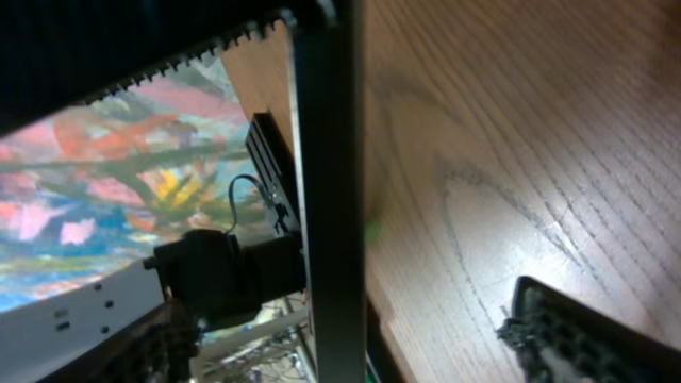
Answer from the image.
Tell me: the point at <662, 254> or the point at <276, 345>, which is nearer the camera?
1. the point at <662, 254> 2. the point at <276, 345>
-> 1
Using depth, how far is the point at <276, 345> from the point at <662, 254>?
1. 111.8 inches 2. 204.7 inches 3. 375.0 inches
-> 1
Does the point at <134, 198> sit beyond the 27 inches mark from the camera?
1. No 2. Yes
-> 2
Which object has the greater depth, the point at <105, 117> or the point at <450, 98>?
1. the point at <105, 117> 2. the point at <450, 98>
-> 1
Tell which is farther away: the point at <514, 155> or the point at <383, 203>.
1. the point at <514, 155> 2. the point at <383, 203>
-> 2
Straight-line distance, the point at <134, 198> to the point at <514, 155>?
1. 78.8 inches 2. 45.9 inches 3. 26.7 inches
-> 2
